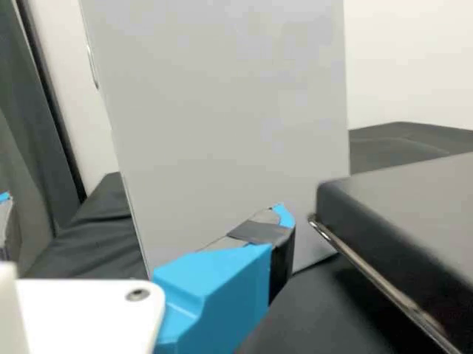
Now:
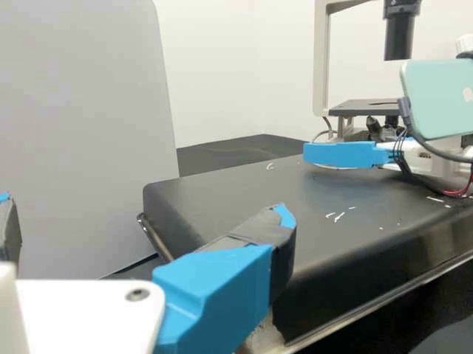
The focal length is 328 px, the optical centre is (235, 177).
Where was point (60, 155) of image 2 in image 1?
[238, 148]
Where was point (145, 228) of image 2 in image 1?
[325, 235]
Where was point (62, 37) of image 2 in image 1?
[248, 14]
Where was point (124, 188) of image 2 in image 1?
[294, 185]
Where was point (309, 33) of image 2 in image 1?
out of view
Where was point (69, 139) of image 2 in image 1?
[246, 130]
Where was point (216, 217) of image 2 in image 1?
[462, 237]
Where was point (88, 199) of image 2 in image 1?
[259, 196]
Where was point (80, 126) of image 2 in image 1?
[257, 116]
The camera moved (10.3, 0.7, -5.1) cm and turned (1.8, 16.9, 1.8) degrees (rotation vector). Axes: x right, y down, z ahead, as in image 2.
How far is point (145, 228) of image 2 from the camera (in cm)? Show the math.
Same point in image 1: (325, 235)
Lens distortion: small
Corrected for the turn = (325, 235) rotated by (-1.8, -16.9, -1.8) degrees = (228, 242)
Parallax in x = 228 - 145 = 83 px
Pixels from centre = 228 - 235 = -7 px
Depth = (focal length · move right - pixels from centre · move ahead) / parallax = (328 · 10.3 - (-7) · (-5.1)) / 83 = (3378.4 - 35.7) / 83 = 3342.7 / 83 = 40.3 cm
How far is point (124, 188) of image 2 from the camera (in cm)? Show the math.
Same point in image 1: (294, 185)
Lens distortion: small
Corrected for the turn = (294, 185) rotated by (-1.8, -16.9, -1.8) degrees = (197, 195)
Parallax in x = 197 - 124 = 73 px
Pixels from centre = 197 - 235 = -38 px
Depth = (focal length · move right - pixels from centre · move ahead) / parallax = (328 · 10.3 - (-38) · (-5.1)) / 73 = (3378.4 - 193.8) / 73 = 3184.6 / 73 = 43.6 cm
